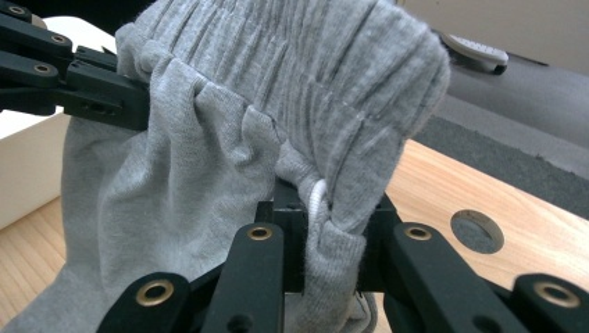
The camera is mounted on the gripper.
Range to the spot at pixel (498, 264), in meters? Approximately 0.275 m.
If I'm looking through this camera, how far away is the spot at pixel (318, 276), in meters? Depth: 0.078 m.
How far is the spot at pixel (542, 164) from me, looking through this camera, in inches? 46.2 in or so.
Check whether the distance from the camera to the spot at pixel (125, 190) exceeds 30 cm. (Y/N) N
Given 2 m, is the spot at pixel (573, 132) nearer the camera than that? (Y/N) Y
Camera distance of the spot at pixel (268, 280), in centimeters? The depth is 5.5 cm.
